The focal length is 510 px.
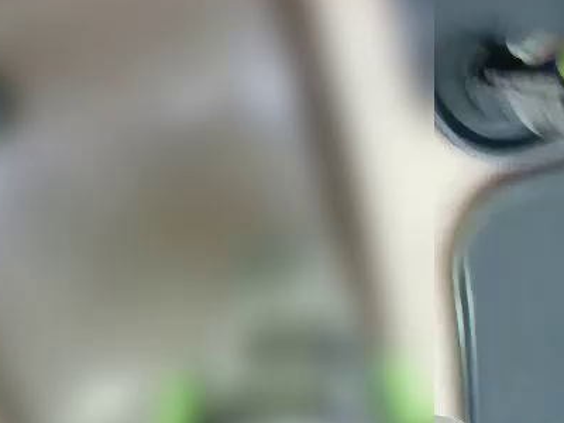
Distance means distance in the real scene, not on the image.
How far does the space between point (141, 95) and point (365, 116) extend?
124mm

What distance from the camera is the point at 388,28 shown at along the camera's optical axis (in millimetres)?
267

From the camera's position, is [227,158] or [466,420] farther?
[466,420]

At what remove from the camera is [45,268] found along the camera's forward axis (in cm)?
29.0

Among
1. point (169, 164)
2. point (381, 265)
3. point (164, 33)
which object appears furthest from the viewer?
point (381, 265)

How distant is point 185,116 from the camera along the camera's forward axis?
0.271 metres

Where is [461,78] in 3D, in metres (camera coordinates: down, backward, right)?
(-0.077, -0.278, 0.104)

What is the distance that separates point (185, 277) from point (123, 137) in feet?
0.297

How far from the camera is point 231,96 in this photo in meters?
0.270

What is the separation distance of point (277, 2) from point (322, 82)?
0.050 metres

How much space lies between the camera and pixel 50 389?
12.53 inches

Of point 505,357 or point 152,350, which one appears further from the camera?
point 505,357

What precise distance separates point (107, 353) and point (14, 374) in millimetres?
76

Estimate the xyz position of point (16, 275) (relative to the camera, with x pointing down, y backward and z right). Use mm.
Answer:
(39, -290, -167)

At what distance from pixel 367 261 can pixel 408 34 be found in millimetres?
136

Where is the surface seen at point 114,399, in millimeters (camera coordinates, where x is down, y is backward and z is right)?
(130, -324, -115)

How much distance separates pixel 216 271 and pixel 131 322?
0.213 ft

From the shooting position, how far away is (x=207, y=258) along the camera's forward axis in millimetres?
298

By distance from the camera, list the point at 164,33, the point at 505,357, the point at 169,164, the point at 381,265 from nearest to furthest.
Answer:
1. the point at 164,33
2. the point at 169,164
3. the point at 381,265
4. the point at 505,357

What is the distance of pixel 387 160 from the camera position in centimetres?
29.1

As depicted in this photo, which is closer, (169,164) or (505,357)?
(169,164)

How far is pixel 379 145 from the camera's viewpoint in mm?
288

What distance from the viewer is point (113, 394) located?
323mm
